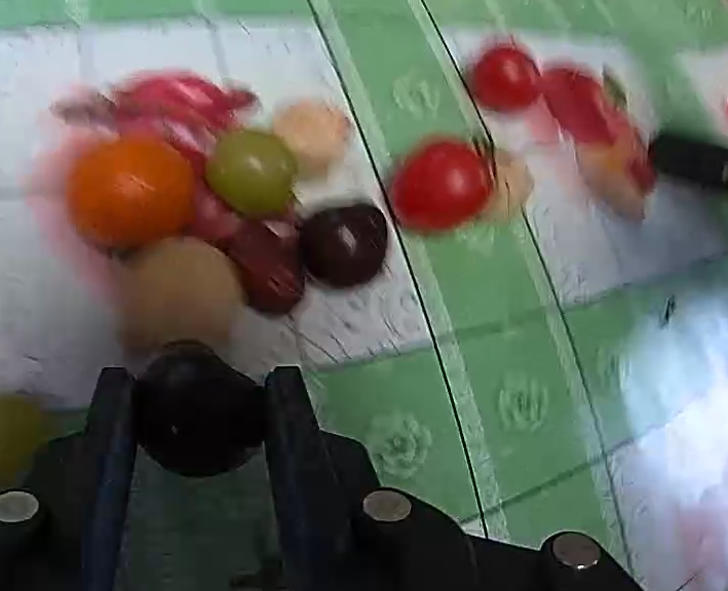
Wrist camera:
Locate a green grape with one point. Not visible? Then just say absent. x=251, y=168
Depth of point x=82, y=296 from the viewer, in cm? 16.2 centimetres.
Of the two, the orange fruit seen at x=128, y=188 and point x=508, y=103, which one is farther back? Not visible? Then just say absent. Point x=508, y=103.
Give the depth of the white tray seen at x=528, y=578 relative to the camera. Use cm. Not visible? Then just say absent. absent
Where in the image do you see a dark round fruit, and how far from the camera (in cm)? Not visible? Then just say absent. x=198, y=427, 11.3 centimetres
